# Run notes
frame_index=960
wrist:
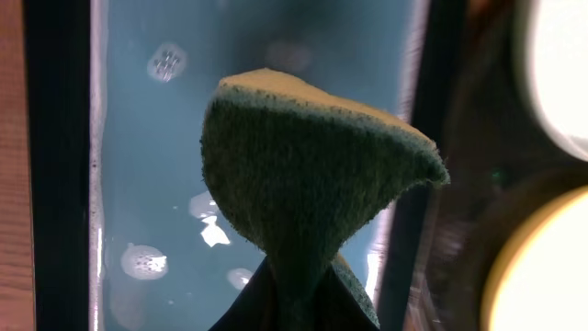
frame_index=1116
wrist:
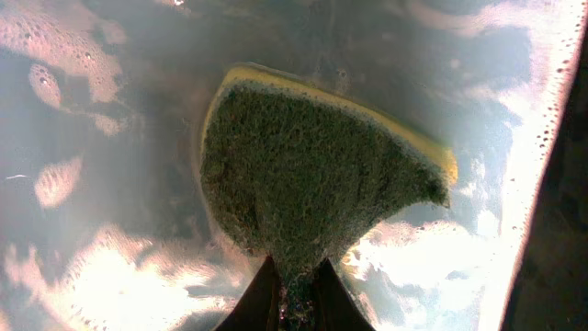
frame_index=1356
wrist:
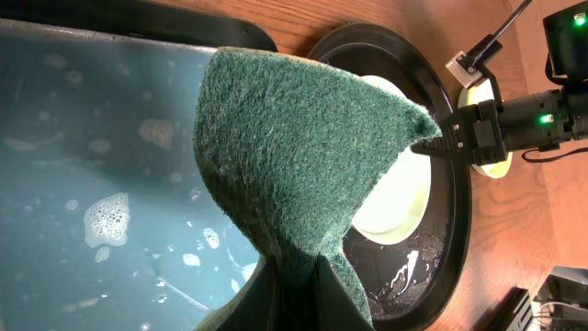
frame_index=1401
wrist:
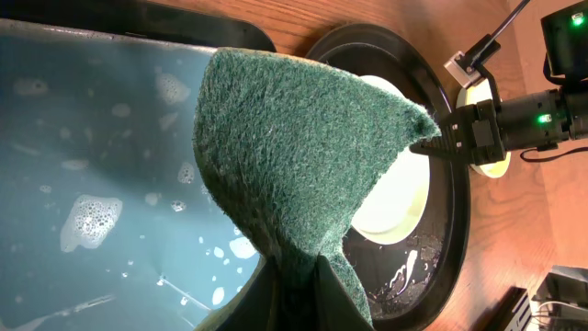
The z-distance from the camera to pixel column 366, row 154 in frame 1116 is 83 millimetres.
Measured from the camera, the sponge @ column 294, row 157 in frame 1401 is 84 millimetres away.
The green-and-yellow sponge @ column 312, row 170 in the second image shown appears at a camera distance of 81 millimetres.
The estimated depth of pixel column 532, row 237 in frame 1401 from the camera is 697 millimetres.
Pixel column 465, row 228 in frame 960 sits 203 millimetres from the camera.
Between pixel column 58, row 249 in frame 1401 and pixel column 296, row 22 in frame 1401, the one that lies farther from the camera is pixel column 296, row 22 in frame 1401.
